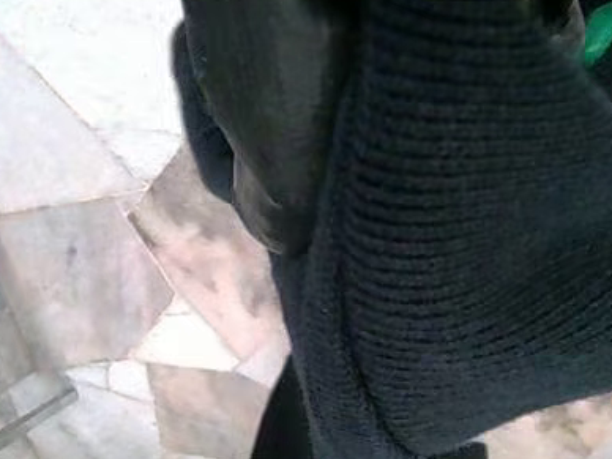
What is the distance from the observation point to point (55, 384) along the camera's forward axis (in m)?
1.10

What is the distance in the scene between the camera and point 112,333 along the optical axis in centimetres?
103.5

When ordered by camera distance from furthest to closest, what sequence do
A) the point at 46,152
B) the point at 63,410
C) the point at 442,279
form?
the point at 63,410 → the point at 46,152 → the point at 442,279

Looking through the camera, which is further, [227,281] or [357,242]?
[227,281]

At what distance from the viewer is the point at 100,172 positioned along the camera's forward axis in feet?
2.91

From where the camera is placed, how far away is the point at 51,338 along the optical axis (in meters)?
1.04

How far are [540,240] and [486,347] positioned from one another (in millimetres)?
12

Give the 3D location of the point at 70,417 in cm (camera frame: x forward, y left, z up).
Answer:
(113.8, 42.9, -34.2)

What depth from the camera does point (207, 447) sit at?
1.18m

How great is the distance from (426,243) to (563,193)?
15 millimetres

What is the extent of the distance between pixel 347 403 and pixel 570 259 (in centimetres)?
2.9

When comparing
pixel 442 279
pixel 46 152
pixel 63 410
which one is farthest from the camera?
pixel 63 410

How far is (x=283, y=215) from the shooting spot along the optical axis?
0.07m

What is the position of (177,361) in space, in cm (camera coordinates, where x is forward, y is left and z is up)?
(106.5, 21.7, -22.6)

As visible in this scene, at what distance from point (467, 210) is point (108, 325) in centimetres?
103.5

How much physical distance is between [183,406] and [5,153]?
1.700ft

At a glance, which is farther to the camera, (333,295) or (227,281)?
(227,281)

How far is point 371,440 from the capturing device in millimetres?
72

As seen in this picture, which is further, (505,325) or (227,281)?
(227,281)

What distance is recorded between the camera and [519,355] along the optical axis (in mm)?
62

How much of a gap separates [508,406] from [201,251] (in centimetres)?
89.8

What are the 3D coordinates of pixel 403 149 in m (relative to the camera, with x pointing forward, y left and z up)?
(0.063, -0.010, 0.008)

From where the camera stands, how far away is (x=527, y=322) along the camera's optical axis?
6.2 centimetres
